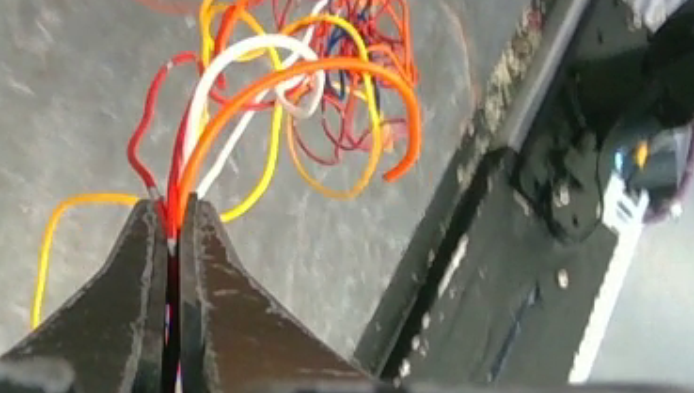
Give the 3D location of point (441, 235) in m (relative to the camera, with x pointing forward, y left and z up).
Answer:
(0.540, -0.056, -0.024)

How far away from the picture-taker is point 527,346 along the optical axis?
0.556 m

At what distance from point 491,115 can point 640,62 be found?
0.097 m

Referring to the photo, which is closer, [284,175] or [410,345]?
[284,175]

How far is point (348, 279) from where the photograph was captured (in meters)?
0.487

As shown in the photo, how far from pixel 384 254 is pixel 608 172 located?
8.00 inches

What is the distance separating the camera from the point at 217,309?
0.308ft

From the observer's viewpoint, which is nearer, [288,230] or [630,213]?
[288,230]

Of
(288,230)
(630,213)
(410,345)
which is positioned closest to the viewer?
(288,230)

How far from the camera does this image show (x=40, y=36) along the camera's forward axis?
0.393 m

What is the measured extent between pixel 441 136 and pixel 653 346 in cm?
22.1

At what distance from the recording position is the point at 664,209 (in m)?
0.653

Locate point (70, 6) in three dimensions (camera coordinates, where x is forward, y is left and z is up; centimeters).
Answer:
(40.4, 14.6, 10.0)

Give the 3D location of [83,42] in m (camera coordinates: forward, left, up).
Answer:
(0.407, 0.139, 0.081)

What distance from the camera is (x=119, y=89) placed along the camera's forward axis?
0.416 m

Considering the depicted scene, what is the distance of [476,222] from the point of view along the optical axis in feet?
1.799

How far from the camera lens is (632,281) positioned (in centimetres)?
62.7

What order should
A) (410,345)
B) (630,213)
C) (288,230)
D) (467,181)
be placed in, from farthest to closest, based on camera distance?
(630,213)
(467,181)
(410,345)
(288,230)

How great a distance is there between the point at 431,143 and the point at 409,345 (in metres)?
0.127

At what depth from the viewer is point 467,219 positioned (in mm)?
548

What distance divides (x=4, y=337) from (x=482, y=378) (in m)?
0.295

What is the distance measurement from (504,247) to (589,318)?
0.084m

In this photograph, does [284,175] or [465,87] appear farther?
[465,87]
